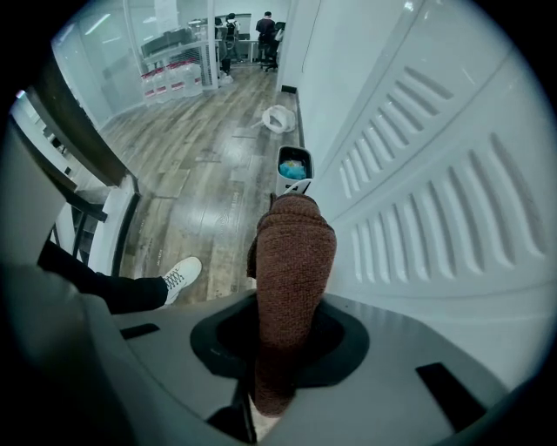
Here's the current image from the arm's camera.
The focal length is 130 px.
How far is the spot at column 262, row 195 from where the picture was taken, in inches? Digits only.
29.2
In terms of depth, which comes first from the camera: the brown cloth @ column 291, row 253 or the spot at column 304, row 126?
brown cloth @ column 291, row 253
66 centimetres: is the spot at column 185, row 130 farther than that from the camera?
Yep.
